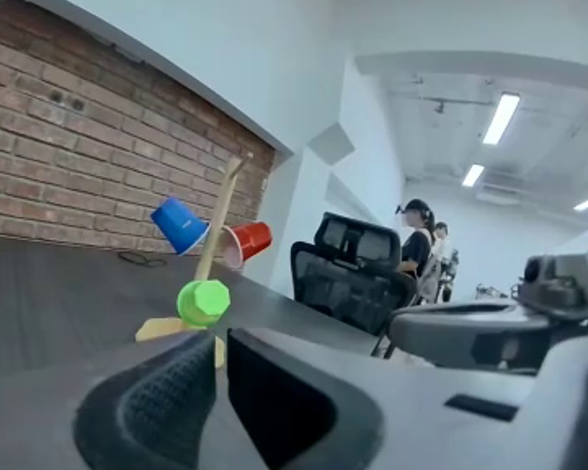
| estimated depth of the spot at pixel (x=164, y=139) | 783 mm |
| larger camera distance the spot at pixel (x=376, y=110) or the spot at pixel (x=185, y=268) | the spot at pixel (x=376, y=110) |
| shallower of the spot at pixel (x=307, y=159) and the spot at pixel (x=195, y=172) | the spot at pixel (x=195, y=172) |
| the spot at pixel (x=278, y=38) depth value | 1008 mm |
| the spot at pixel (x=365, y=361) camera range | 82 mm |
